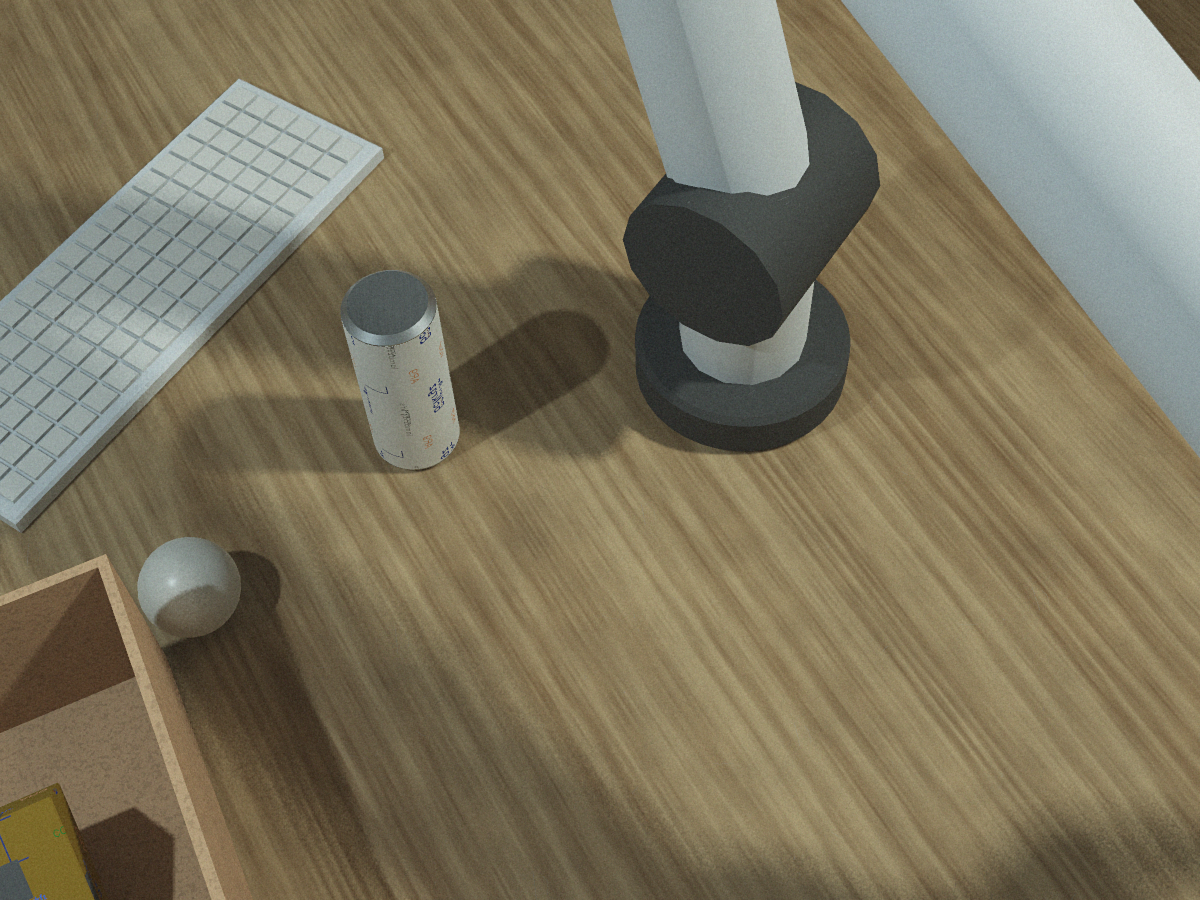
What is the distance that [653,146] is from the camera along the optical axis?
1108 millimetres

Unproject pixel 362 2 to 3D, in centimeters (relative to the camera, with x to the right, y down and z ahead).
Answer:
(-18.0, -33.9, 119.7)

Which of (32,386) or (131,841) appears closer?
(131,841)

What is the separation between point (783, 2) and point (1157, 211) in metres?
0.714

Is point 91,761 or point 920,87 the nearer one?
point 920,87

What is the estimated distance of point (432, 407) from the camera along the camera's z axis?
0.917 metres

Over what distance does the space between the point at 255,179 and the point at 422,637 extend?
36.5 cm

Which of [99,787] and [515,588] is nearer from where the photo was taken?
[99,787]

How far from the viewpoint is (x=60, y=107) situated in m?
1.145

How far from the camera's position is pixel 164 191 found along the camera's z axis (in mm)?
1074

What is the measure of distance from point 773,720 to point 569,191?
1.342ft

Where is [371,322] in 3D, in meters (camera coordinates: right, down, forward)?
(-0.124, -0.069, 0.860)

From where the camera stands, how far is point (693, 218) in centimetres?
82.1

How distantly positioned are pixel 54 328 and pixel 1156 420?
69.5cm

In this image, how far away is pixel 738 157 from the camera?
806mm

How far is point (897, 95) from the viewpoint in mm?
1129

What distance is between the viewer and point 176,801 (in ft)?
2.791
